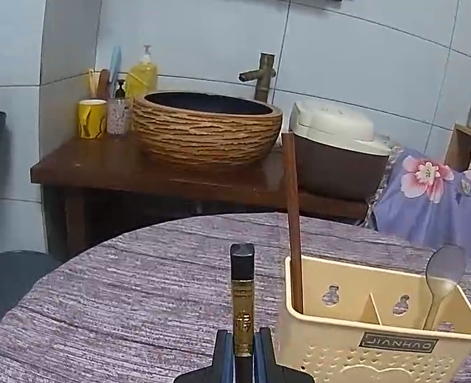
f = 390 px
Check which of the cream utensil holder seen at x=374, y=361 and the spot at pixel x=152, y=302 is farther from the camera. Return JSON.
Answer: {"result": "spot at pixel x=152, y=302"}
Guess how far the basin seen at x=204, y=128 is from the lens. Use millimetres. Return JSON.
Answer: {"result_mm": 827}
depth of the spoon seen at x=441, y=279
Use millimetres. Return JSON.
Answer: {"result_mm": 257}
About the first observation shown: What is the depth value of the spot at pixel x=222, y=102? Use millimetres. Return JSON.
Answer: {"result_mm": 1119}
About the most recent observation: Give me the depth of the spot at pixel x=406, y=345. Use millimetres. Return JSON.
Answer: {"result_mm": 211}
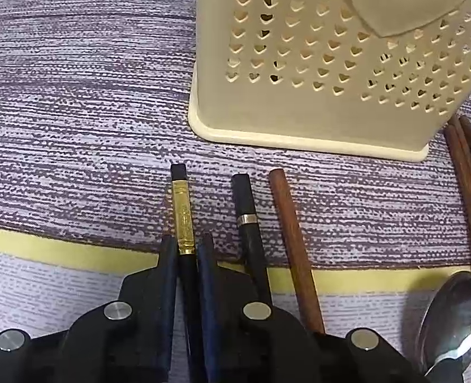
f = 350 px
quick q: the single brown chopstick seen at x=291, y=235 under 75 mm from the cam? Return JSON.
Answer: {"result": false}
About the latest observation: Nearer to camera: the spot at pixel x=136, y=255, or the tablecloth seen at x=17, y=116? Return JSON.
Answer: {"result": "spot at pixel x=136, y=255"}
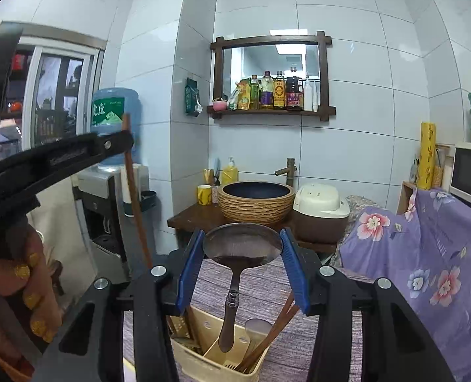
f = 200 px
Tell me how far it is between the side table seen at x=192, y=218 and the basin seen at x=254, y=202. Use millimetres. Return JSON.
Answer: {"result_mm": 350}
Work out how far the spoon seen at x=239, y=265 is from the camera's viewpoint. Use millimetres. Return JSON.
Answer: {"result_mm": 103}
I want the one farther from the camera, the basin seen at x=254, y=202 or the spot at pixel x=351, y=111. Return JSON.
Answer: {"result": "spot at pixel x=351, y=111"}
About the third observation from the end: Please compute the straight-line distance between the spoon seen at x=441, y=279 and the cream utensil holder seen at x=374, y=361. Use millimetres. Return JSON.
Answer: {"result_mm": 89}
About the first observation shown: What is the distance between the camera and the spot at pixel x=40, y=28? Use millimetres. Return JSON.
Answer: {"result_mm": 753}
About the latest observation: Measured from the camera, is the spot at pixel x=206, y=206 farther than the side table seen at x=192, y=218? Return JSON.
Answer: {"result": true}
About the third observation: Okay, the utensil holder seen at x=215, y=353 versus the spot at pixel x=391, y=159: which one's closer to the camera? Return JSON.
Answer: {"result": "utensil holder seen at x=215, y=353"}
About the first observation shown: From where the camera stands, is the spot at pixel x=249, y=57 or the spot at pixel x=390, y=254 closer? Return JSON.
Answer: {"result": "spot at pixel x=390, y=254"}
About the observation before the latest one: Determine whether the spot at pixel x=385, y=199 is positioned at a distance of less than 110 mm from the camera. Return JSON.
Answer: {"result": false}
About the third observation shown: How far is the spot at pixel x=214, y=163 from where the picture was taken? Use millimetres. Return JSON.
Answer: {"result_mm": 1313}
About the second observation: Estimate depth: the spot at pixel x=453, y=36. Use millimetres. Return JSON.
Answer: {"result_mm": 104}
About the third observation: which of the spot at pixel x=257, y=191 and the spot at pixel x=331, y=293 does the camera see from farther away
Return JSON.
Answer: {"result": "spot at pixel x=257, y=191"}
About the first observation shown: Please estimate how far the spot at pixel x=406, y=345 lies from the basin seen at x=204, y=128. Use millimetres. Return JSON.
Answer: {"result_mm": 681}
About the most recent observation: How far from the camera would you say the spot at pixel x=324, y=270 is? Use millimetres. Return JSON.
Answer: {"result_mm": 77}
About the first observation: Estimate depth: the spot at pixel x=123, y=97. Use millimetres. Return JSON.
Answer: {"result_mm": 1089}
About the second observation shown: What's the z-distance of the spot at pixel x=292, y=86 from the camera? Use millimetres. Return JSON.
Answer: {"result_mm": 133}
